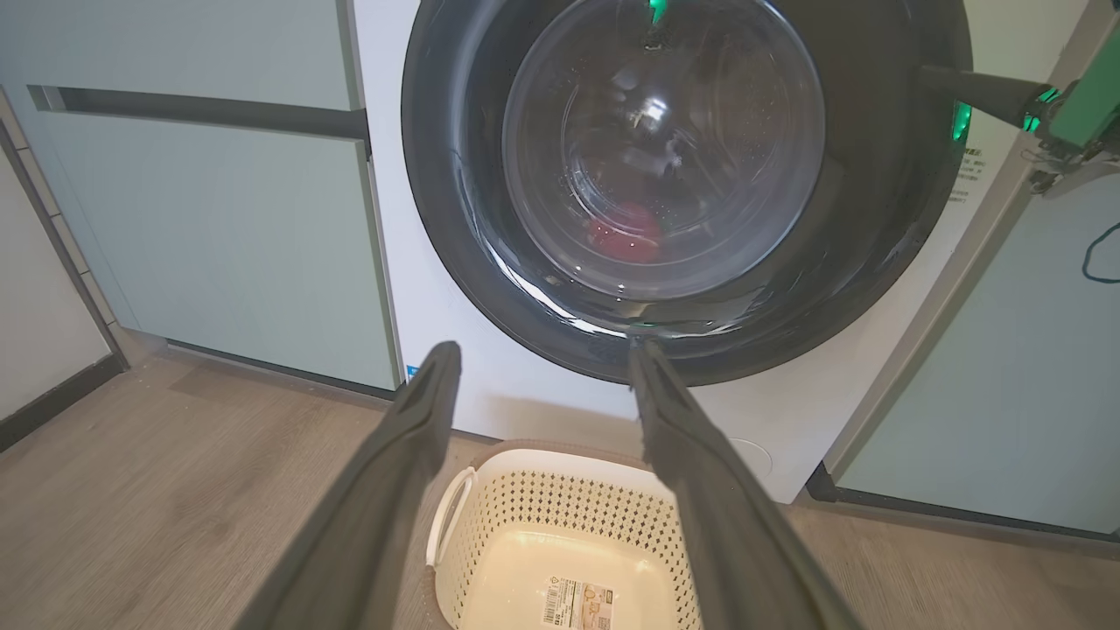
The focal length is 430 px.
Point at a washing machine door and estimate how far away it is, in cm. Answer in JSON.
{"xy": [875, 220], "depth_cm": 35.9}
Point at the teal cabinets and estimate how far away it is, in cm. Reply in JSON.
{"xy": [220, 220], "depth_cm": 58.3}
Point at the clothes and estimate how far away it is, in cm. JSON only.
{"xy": [626, 235], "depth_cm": 47.3}
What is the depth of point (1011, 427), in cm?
48.1
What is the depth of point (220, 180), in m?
0.54
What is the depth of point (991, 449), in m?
0.50
